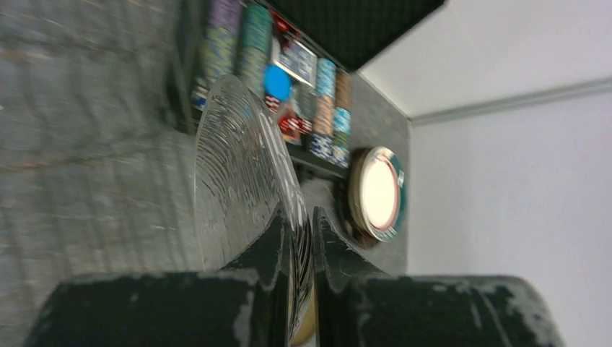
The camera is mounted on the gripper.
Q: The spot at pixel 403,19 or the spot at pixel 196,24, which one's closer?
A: spot at pixel 196,24
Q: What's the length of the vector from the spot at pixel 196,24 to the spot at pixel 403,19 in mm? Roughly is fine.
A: 362
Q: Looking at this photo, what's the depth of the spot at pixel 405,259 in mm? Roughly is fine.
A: 876
